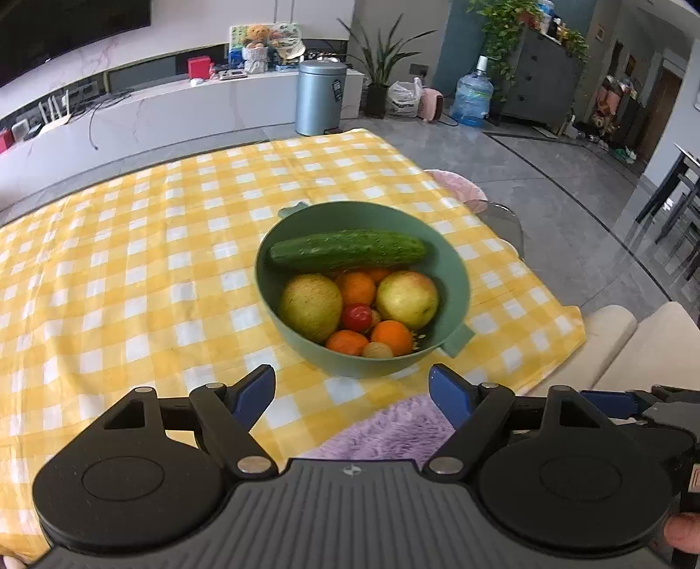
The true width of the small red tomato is 28 mm.
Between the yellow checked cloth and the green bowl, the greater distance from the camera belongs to the yellow checked cloth.
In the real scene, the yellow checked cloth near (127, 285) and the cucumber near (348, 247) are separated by 272 mm, point to point.
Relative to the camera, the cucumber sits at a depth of 294 mm.
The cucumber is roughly 36 mm across.
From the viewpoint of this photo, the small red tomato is 293 mm away.
